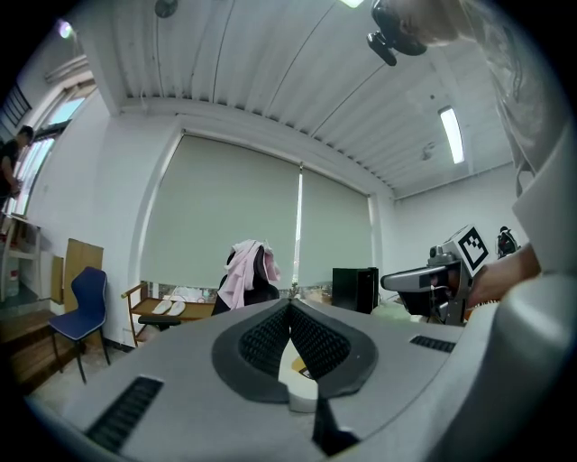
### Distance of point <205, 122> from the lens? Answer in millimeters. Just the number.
1312

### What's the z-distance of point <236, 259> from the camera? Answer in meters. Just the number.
0.669

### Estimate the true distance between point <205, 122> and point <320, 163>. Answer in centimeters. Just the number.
180.6

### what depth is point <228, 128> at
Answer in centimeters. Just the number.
145.6

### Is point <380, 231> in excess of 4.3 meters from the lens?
Nope

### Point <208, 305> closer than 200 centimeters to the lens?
Yep

